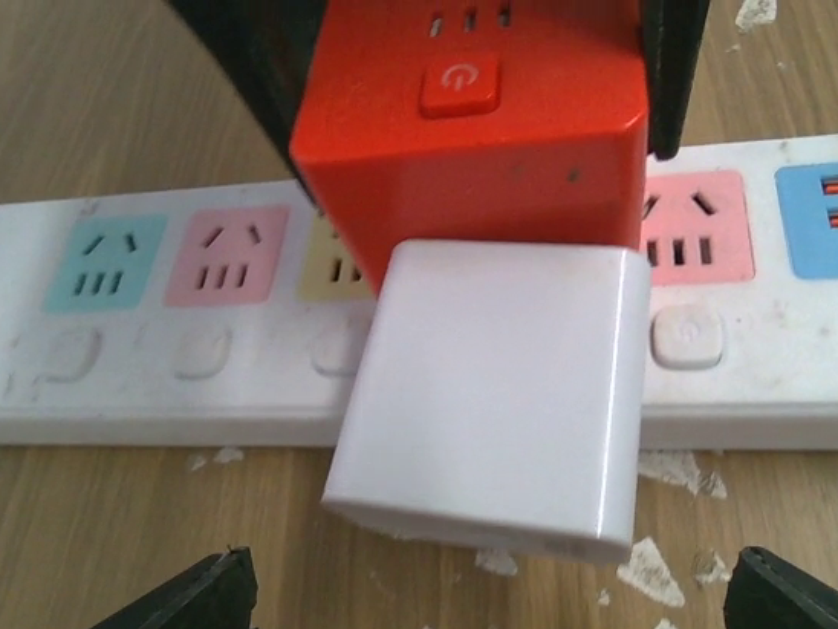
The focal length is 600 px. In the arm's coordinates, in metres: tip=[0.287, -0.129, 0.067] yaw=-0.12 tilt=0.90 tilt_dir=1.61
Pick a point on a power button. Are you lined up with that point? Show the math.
Power button: at (459, 87)
Where the gripper would land if lowered straight down: (533, 612)
Error right in the picture: about 0.002 m
Error up in the picture: about 0.073 m
Picture right, in the arm's axes = (cos(yaw), sin(yaw)) = (cos(-0.12), sin(-0.12)) = (0.993, -0.120)
Picture up, in the arm's axes = (-sin(yaw), cos(yaw)) = (0.120, 0.993)
Move = error right * picture right + error up * picture up = 0.002 * (0.993, -0.120) + 0.073 * (0.120, 0.993) = (0.011, 0.072) m
Target = tip + move = (0.287, -0.129) + (0.011, 0.072) = (0.298, -0.057) m
Distance to move = sqrt(0.011^2 + 0.072^2) = 0.073 m
Lined up (within 0.02 m)? 0.073 >= 0.02, so no
